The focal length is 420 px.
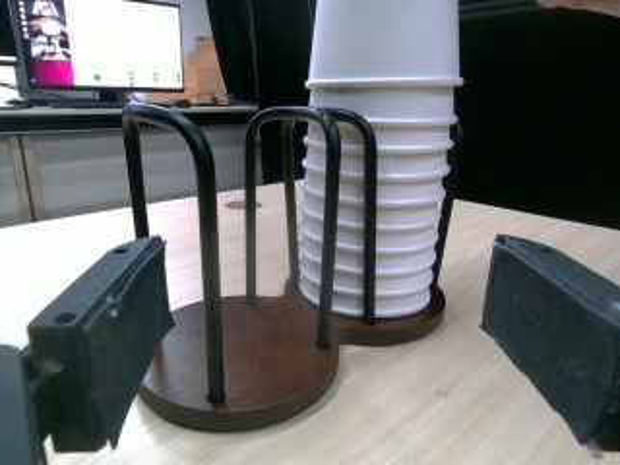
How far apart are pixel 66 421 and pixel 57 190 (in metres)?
1.49

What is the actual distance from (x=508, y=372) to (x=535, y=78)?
26.73 inches

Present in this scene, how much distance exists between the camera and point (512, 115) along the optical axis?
777 millimetres

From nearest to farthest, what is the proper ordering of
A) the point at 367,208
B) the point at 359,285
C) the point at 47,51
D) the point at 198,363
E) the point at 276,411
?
the point at 276,411 → the point at 198,363 → the point at 367,208 → the point at 359,285 → the point at 47,51

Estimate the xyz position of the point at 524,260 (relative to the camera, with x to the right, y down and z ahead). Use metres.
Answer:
(0.037, 0.005, 0.075)

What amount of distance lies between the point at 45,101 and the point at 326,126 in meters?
1.60

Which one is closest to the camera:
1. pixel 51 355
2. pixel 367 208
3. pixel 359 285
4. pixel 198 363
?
pixel 51 355

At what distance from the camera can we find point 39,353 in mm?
64

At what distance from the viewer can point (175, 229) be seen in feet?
1.44

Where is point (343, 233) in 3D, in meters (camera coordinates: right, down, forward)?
(0.018, 0.000, 0.236)

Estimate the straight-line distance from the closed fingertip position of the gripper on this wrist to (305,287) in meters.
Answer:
0.16

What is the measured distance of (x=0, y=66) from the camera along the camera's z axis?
1.44m

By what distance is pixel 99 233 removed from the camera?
1.366 feet

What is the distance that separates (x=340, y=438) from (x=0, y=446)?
15.1 centimetres

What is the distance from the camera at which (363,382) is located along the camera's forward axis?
20.9 cm

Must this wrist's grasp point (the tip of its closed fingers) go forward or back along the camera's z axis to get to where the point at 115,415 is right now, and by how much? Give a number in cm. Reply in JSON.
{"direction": "back", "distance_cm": 3.9}

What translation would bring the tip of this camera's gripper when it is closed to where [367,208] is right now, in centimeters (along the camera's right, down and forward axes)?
(2.6, -1.9, 10.8)

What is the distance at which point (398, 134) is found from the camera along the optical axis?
0.707 feet

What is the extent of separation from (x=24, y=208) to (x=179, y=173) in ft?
1.80

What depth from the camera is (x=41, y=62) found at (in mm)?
1453

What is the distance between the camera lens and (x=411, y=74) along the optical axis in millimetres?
210

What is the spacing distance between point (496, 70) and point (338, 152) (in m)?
0.72

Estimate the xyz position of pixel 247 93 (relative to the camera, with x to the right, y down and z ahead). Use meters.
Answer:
(-0.326, -0.712, 2.133)

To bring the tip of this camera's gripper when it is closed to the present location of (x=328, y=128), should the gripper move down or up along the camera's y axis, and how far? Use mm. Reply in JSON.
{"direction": "up", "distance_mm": 53}

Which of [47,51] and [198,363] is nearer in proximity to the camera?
[198,363]

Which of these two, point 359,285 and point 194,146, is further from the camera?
point 359,285

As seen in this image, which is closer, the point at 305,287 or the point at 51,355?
the point at 51,355
